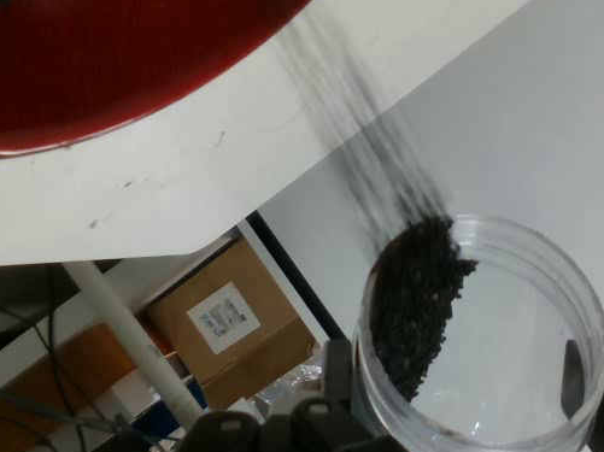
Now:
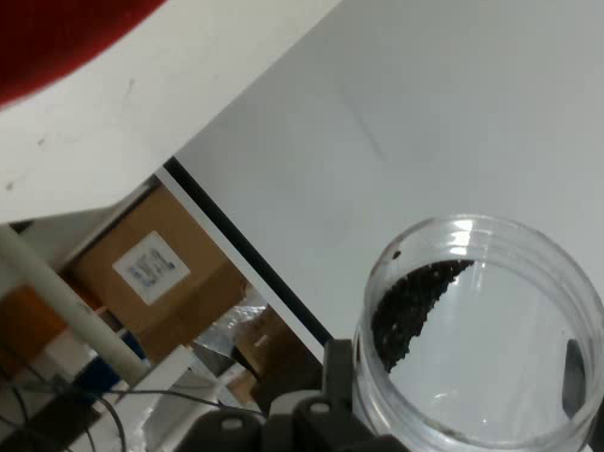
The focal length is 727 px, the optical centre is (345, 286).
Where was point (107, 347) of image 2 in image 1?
[171, 392]
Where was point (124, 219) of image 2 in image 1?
[203, 268]
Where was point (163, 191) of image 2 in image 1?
[244, 244]
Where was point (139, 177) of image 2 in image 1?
[220, 228]
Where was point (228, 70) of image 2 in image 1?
[318, 131]
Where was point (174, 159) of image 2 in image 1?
[257, 215]
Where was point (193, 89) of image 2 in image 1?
[282, 146]
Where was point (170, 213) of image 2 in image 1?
[248, 267]
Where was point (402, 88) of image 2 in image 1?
[490, 163]
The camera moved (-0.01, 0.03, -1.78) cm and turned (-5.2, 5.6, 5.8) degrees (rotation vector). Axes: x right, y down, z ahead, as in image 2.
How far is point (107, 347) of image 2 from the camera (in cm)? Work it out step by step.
In image 1: (171, 392)
Lens distortion: small
Without the rotation = (171, 392) rotated by (5.2, -5.6, -5.8) degrees = (105, 348)
Disparity in x = 105 - 107 = -2 px, too small to triangulate
Depth by eye ≈ 108.9 cm
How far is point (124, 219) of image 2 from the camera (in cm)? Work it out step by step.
In image 1: (203, 268)
Lens distortion: small
Without the rotation = (203, 268) rotated by (5.2, -5.6, -5.8) degrees = (122, 219)
Disparity in x = 122 - 124 = -2 px, too small to triangulate
Depth by eye ≈ 128.1 cm
